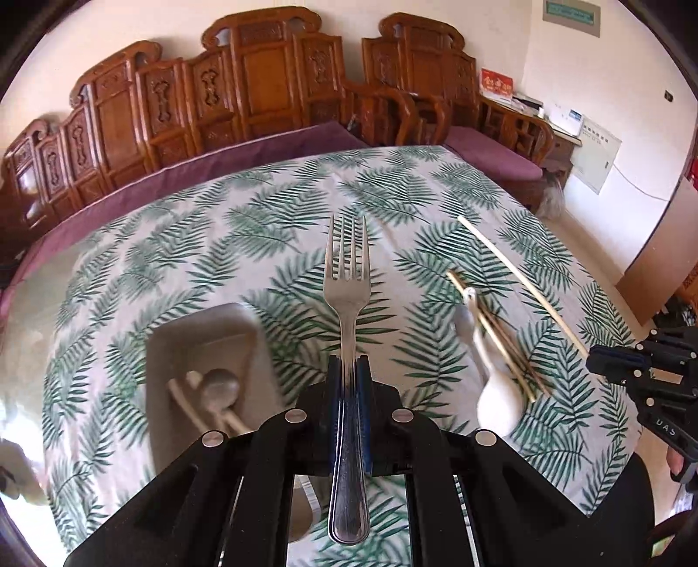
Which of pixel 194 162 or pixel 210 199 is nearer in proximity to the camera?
pixel 210 199

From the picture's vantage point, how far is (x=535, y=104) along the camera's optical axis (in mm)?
1082

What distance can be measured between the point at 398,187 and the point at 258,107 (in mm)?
880

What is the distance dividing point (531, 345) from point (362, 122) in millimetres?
985

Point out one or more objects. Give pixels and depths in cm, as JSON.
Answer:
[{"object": "shiny steel fork", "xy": [347, 279], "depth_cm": 16.1}, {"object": "leaf-print tablecloth", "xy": [271, 244], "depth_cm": 36.6}]

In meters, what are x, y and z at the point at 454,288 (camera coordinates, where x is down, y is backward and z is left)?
(-0.010, -0.322, -0.135)

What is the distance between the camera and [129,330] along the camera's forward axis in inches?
10.58

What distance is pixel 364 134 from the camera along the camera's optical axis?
0.909m

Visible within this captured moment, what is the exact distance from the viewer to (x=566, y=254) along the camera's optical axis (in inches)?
15.07

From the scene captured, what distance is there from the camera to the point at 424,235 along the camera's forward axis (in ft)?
1.262

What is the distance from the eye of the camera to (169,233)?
390 mm

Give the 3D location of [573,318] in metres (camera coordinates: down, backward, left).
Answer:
(0.032, -0.294, -0.335)

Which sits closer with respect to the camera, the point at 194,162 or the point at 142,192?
the point at 142,192

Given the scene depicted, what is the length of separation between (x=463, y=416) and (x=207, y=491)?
0.241m

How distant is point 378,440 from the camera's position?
71mm

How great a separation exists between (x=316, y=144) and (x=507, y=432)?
1007 millimetres

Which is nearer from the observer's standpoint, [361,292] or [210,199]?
[361,292]

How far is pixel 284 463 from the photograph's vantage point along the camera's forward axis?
6.0 cm
